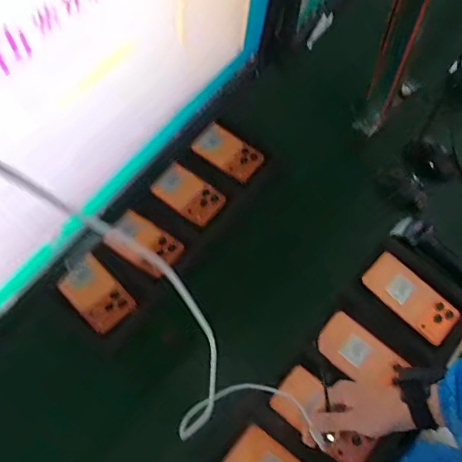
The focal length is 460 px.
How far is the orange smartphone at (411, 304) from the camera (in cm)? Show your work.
Edge pixels: (371, 264), (450, 331)
True span across the view ≈ 17.3 cm
Span in the image = √((450 − 371)² + (331 − 264)²) = 104 px
Depth = focal length × true span ÷ span in the image = 460 × 17.3 ÷ 104 = 76.5 cm
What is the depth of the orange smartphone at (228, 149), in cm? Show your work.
Edge pixels: (200, 134), (255, 171)
True span across the view ≈ 13.0 cm
Span in the image = √((255 − 200)² + (171 − 134)²) = 66 px
Depth = focal length × true span ÷ span in the image = 460 × 13.0 ÷ 66 = 90.6 cm
